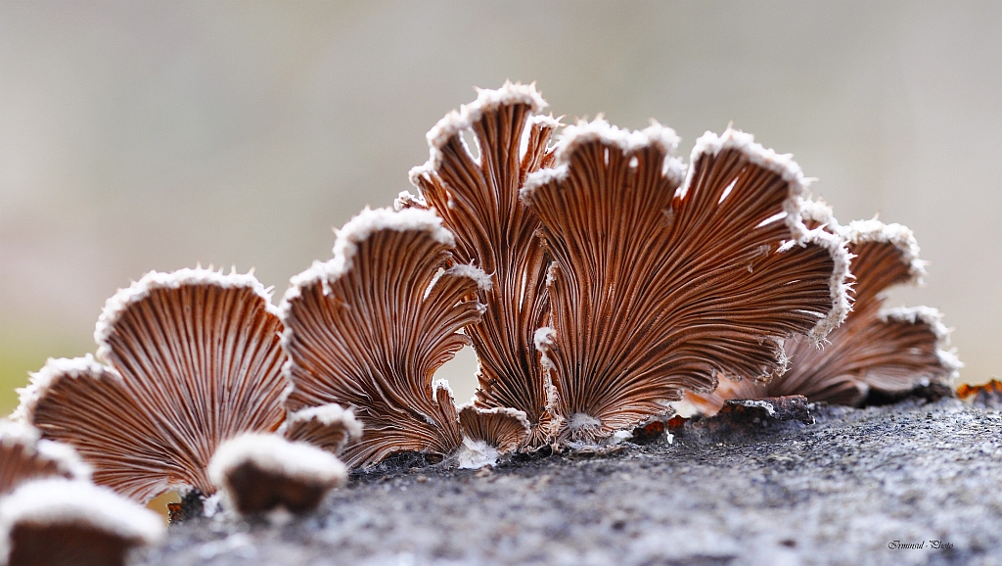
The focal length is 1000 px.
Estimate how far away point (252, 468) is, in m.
0.046
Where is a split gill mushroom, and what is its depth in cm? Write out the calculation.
Pixel: (496, 236)
Edge pixels: (478, 91), (529, 447)
Span in pixels = √((529 - 478)² + (447 - 91)²) = 360 px
Physical span ≈ 2.2 cm
Depth = focal length · physical span / span in pixels = 1000 · 2.2 / 360 = 6.1 cm
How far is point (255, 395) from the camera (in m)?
0.059
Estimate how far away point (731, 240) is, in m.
0.060
